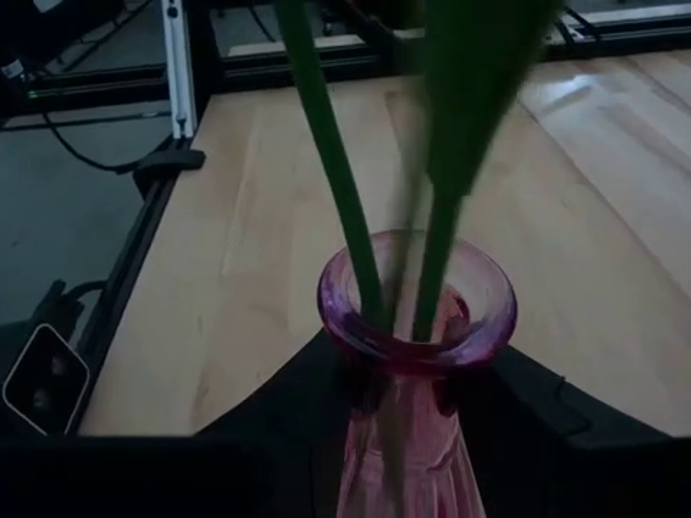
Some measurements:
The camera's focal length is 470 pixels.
Please tell me the depth of the pink vase at (415, 311) as seen from the camera.
a: 0.061 m
b: 0.090 m
c: 0.041 m
d: 0.134 m
Answer:
b: 0.090 m
Please tell me the depth of the spot at pixel (353, 112) as seen from the camera.
a: 0.797 m
b: 0.479 m
Answer:
b: 0.479 m
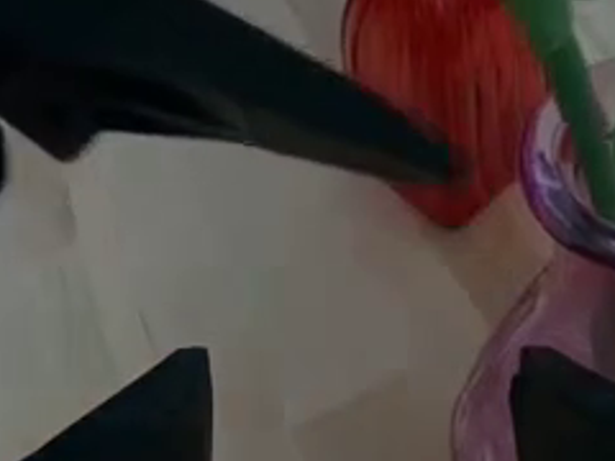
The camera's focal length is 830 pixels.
Please tell me the depth of the spot at pixel (78, 139) as seen from the camera.
a: 0.160 m
b: 0.082 m
Answer:
a: 0.160 m
Please tell me the depth of the spot at pixel (385, 131) as seen from the camera.
a: 0.086 m
b: 0.130 m
Answer:
b: 0.130 m
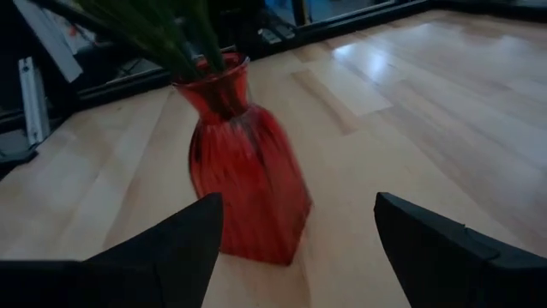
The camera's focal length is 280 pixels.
Please tell me the depth of the vase at (243, 185) as seen from the camera.
a: 0.139 m
b: 0.605 m
c: 0.291 m
d: 0.067 m
Answer:
a: 0.139 m
Please tell me the depth of the spot at pixel (346, 81) as seen from the camera.
a: 0.349 m
b: 0.713 m
Answer:
a: 0.349 m
